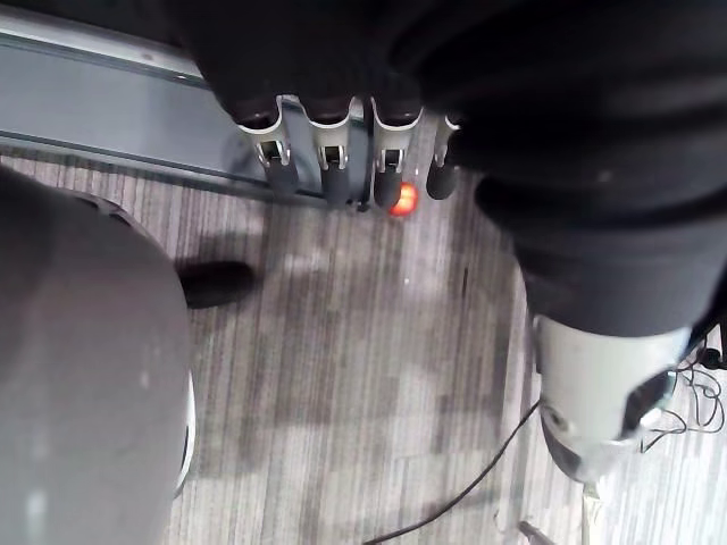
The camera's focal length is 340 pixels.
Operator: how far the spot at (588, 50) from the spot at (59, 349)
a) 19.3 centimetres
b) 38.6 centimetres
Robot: a
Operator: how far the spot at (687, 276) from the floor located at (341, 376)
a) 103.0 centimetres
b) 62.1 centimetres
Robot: b
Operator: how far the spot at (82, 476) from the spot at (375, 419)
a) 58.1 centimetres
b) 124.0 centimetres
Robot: a
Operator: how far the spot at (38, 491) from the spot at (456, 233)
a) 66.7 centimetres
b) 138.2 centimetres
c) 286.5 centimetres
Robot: a
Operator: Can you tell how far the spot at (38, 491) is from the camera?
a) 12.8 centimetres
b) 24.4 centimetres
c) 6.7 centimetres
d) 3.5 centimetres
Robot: a
